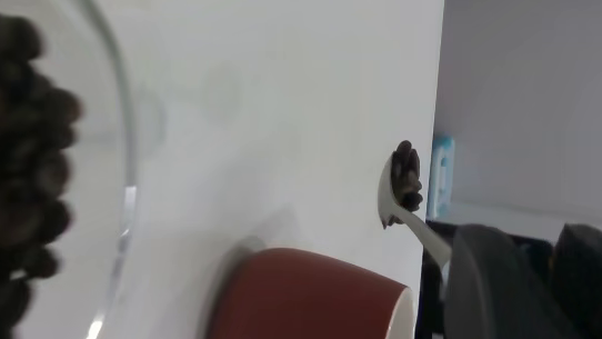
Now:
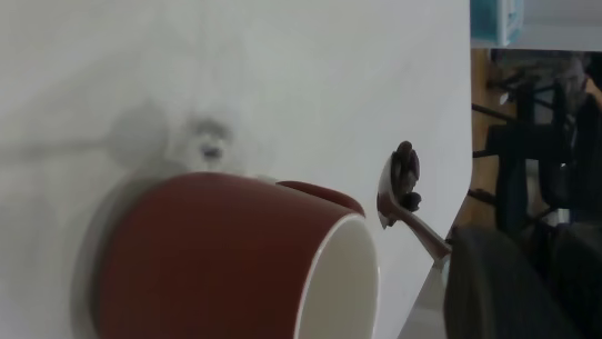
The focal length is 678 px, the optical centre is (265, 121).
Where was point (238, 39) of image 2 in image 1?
[306, 158]
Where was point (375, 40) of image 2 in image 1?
[375, 182]
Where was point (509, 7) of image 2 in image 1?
[440, 183]
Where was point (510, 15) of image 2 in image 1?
[440, 190]
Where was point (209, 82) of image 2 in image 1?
[287, 186]
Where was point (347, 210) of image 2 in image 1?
[405, 285]
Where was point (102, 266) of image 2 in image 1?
[218, 307]
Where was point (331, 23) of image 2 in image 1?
[353, 161]
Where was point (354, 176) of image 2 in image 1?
hidden
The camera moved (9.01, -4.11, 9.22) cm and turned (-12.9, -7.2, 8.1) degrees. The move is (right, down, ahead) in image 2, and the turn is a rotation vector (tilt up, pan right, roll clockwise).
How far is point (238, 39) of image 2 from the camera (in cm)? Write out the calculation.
In image 1: (306, 158)
Lens distortion: small
With the camera's turn undone = (306, 158) rotated by (12.9, 7.2, -8.1) degrees = (388, -9)
Parallax in x = 388 - 238 = 150 px
Pixels from centre = 388 - 265 = 123 px
Depth = (focal length * move right - pixels from centre * move ahead) / parallax = (678 * 9.01 - 123 * 9.22) / 150 = (6108.78 - 1134.06) / 150 = 4974.72 / 150 = 33.2 cm
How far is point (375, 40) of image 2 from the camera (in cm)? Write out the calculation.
In image 1: (375, 182)
Lens distortion: small
With the camera's turn undone = (375, 182) rotated by (12.9, 7.2, -8.1) degrees = (463, 5)
Parallax in x = 463 - 375 = 88 px
Pixels from centre = 463 - 265 = 198 px
Depth = (focal length * move right - pixels from centre * move ahead) / parallax = (678 * 9.01 - 198 * 9.22) / 88 = (6108.78 - 1825.56) / 88 = 4283.22 / 88 = 48.7 cm
